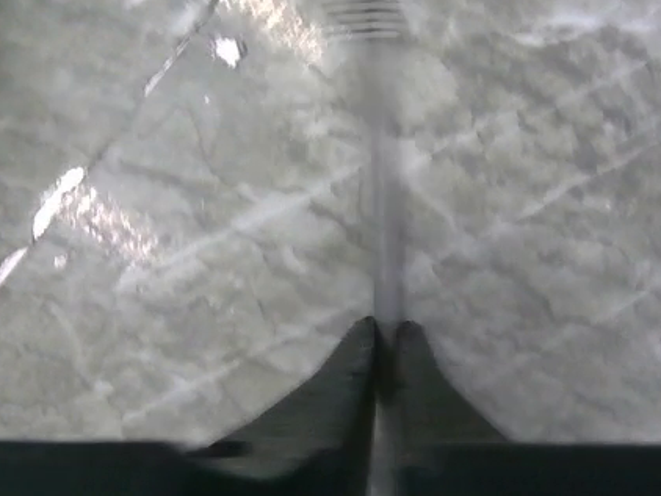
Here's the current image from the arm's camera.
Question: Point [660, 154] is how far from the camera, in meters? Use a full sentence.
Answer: The distance from the camera to point [660, 154] is 0.144 meters.

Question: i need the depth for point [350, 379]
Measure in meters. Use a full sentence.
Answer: Point [350, 379] sits 0.105 meters from the camera.

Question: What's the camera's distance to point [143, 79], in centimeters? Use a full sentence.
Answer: The estimated depth of point [143, 79] from the camera is 14.3 centimeters.

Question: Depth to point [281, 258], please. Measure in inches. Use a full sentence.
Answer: The estimated depth of point [281, 258] from the camera is 5.9 inches.

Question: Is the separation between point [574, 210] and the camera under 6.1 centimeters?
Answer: no

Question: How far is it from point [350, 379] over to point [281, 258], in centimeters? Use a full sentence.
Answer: Taking depth into account, point [350, 379] and point [281, 258] are 5.0 centimeters apart.

